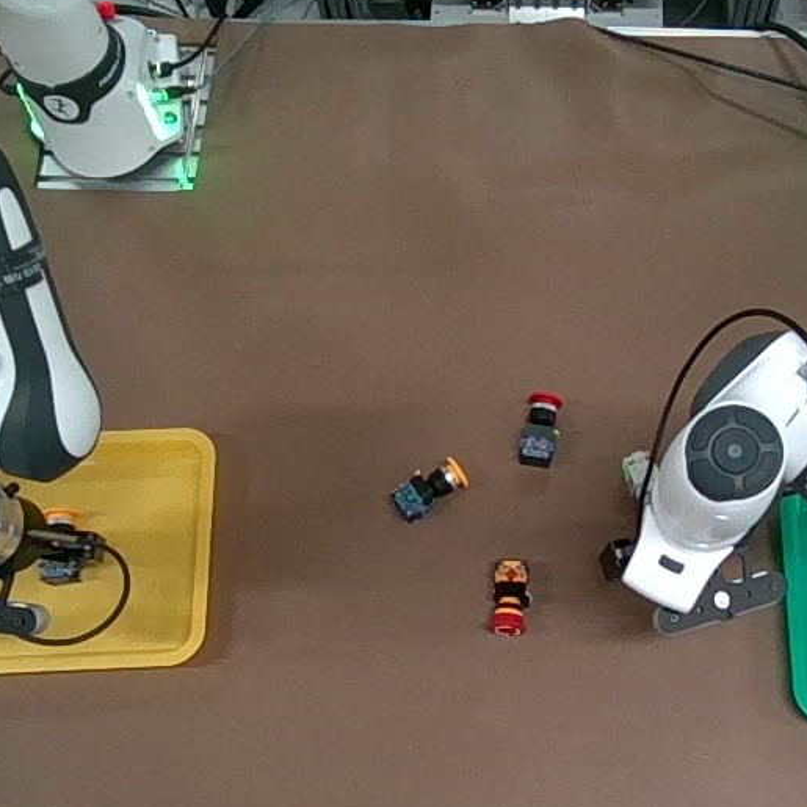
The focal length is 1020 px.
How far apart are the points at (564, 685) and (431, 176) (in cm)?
64.4
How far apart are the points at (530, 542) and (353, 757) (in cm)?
29.1
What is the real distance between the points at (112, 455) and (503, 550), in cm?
44.6
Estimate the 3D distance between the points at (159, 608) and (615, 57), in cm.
86.7
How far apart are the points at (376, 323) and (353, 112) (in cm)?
30.4
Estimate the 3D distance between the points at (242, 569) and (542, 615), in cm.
32.7
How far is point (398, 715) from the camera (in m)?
1.049
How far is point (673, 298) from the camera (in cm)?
120.4
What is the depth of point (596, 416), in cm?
115.6
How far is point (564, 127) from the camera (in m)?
1.268
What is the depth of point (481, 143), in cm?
126.2
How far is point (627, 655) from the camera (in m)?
1.068
